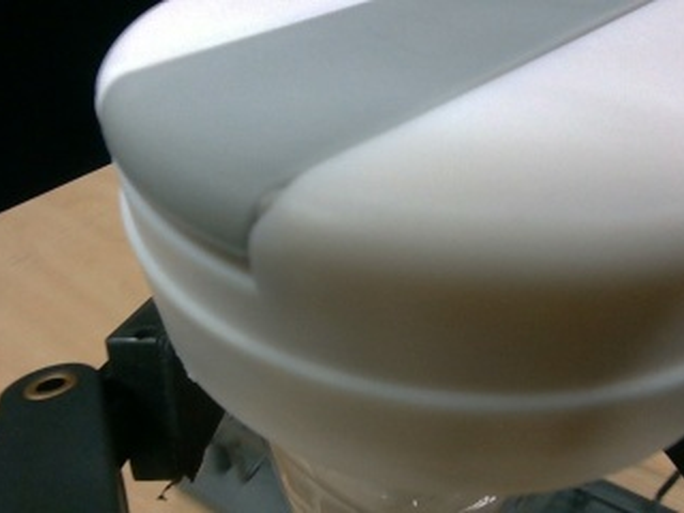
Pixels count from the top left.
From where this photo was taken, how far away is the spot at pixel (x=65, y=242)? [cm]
42 cm
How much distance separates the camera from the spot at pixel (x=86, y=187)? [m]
0.49 m
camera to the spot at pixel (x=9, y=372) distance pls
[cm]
31 cm
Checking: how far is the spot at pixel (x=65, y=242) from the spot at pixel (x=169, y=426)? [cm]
41 cm
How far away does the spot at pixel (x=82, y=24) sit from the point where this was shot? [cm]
75 cm
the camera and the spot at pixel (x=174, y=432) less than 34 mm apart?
no
